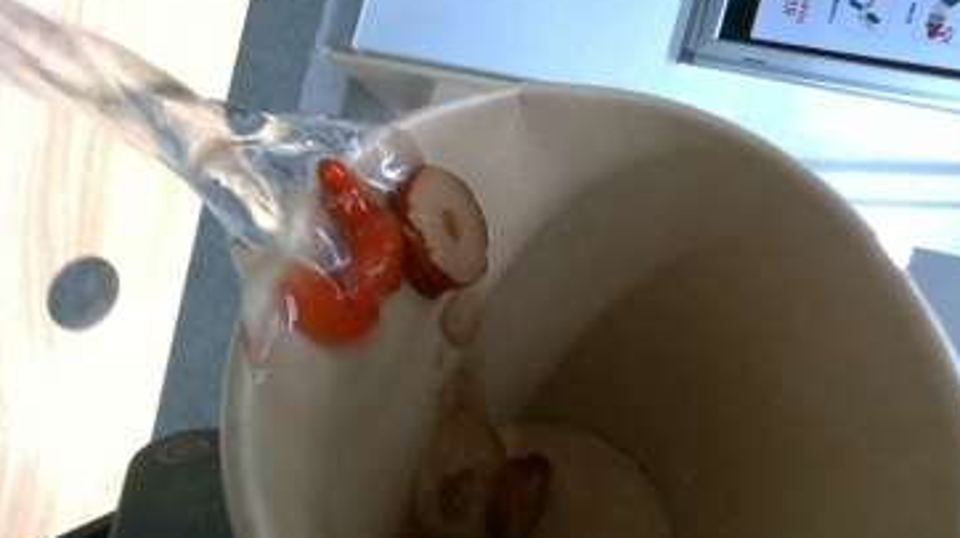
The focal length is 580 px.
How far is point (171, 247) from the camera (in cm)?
42.6
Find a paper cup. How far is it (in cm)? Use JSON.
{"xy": [794, 340], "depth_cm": 8.2}
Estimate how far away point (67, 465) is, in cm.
38.9
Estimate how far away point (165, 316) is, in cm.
43.9
